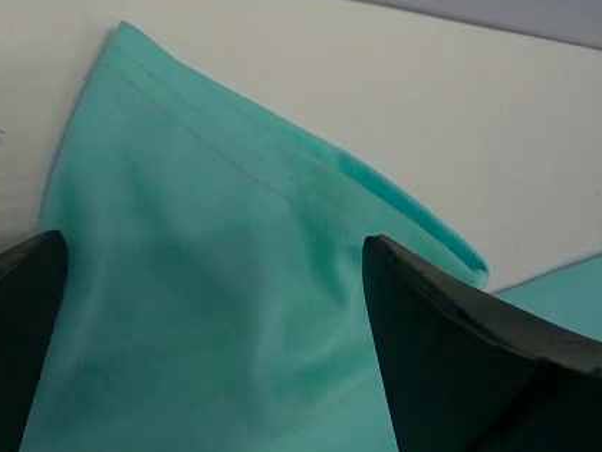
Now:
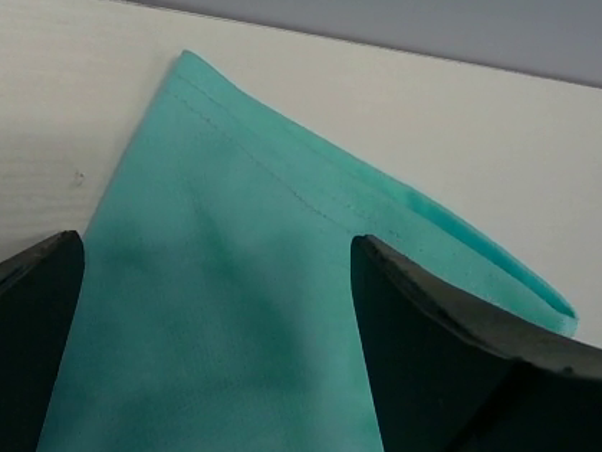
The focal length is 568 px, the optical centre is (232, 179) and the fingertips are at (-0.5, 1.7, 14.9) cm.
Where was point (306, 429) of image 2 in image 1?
[248, 390]
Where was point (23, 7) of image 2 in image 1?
out of view
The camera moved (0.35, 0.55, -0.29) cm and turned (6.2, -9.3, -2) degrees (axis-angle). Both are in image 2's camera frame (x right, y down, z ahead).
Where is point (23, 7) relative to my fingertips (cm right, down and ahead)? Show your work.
Same point in image 1: out of view, so can't triangulate
Estimated depth ≈ 15.8 cm
Right of the camera = (x - centre x) × depth / focal length = (23 - 232) × 15.8 / 568 = -5.8 cm
Down from the camera = (y - centre y) × depth / focal length = (7 - 179) × 15.8 / 568 = -4.8 cm
From the fingertips = (right, down, depth) - fingertips = (-5.8, -4.8, 15.8) - (-0.5, 1.7, 14.9) = (-5.3, -6.5, 0.9) cm
Between the fingers? no
